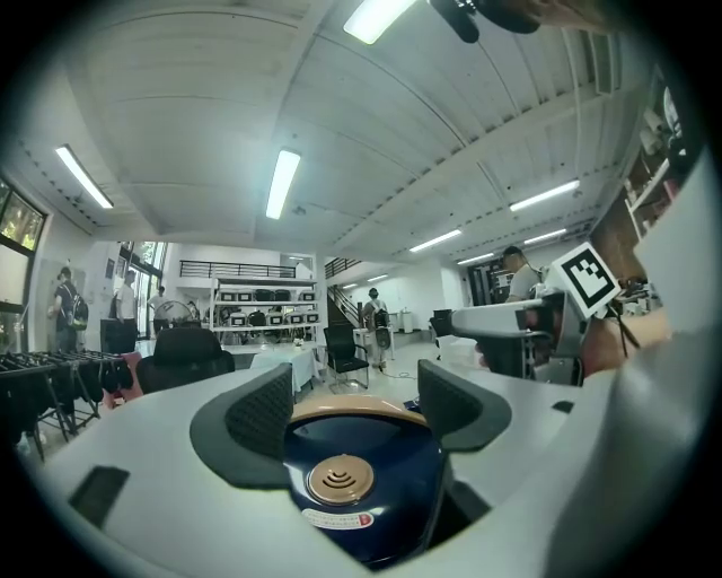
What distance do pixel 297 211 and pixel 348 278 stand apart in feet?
13.512

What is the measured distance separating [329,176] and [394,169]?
831mm

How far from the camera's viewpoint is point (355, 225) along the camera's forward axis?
329.4 centimetres

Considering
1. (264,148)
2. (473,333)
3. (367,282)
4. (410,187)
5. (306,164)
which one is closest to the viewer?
(473,333)

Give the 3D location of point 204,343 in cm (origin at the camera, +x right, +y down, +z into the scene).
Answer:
(-77.8, 30.9, 65.5)

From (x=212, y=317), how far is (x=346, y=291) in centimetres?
496.1

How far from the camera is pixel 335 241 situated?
13.048ft

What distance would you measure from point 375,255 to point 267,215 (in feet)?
10.785

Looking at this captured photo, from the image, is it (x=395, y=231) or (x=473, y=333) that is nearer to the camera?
(x=473, y=333)

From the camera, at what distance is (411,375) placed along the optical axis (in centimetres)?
267.2

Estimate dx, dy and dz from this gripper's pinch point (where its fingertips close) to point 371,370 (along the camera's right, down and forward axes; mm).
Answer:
(239, 1674, 2985)

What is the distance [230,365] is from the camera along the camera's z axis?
76.0cm

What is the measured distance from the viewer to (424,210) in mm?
2875

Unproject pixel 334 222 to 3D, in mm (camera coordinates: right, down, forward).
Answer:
(-472, -1151, 3151)

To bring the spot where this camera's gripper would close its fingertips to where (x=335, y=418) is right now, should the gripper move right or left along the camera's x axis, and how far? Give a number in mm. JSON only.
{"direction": "left", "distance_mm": 36}

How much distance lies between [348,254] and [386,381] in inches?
120.01

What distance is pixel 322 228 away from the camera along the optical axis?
130.46 inches

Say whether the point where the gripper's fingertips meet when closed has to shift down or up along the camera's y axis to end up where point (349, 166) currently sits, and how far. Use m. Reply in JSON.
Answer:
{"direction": "up", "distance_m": 1.466}

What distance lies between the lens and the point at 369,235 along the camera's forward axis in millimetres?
3774

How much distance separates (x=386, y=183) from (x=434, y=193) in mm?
844

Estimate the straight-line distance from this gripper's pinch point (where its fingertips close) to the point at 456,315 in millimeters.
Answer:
122

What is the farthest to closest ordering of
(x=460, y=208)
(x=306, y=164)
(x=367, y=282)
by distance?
(x=367, y=282) > (x=460, y=208) > (x=306, y=164)

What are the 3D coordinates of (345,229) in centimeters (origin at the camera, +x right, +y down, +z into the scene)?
(-27.7, -110.8, 345.5)

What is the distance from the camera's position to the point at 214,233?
2.634 metres

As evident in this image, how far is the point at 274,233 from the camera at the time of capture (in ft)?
10.578

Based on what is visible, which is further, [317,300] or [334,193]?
[317,300]

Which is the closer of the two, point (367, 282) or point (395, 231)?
point (395, 231)
